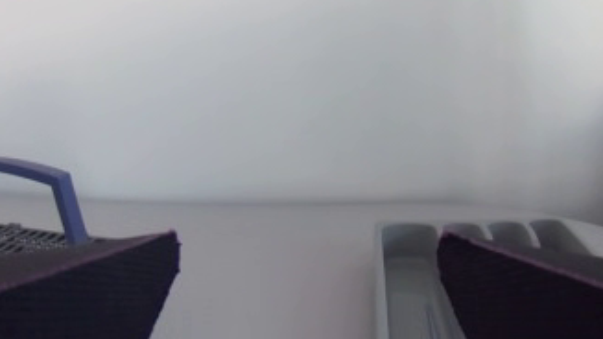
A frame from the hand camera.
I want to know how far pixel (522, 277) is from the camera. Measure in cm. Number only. 6.7
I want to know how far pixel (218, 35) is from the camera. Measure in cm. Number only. 75.5
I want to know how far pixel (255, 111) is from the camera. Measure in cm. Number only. 79.0
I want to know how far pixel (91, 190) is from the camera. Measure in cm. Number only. 85.3
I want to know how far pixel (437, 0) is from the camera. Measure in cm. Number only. 71.7
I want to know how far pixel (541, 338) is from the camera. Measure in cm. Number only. 6.0
